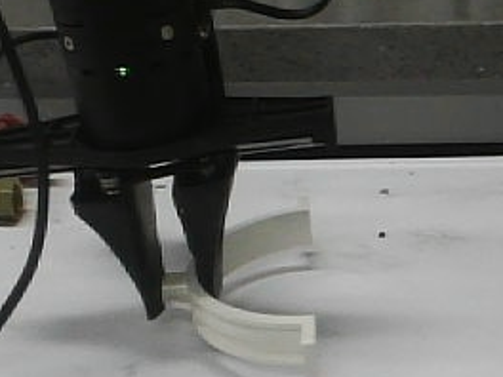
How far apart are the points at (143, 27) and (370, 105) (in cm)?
31.0
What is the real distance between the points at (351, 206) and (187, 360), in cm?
19.3
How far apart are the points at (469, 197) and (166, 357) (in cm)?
24.6
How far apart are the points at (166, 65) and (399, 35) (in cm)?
27.6
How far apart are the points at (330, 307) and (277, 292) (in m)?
0.033
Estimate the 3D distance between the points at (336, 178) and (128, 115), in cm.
27.2
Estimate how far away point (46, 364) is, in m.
0.429
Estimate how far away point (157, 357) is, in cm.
43.3
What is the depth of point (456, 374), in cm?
41.8
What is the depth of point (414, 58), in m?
0.623
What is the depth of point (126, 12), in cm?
35.9
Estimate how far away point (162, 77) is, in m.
0.375
